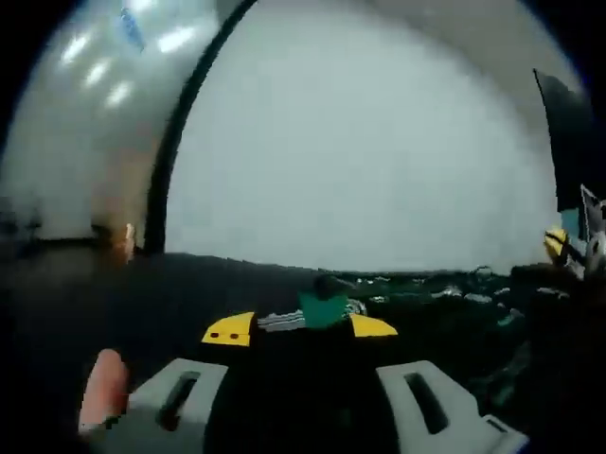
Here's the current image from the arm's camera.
the spot at <267, 210> distance to camera (inches):
23.8
camera-to-spot at <309, 229> distance (inches):
24.5
camera-to-spot at <336, 144> distance (inches):
24.9
the spot at <385, 66> observed depth (inches):
26.3
the spot at <402, 84> depth (from camera) (inches):
26.6
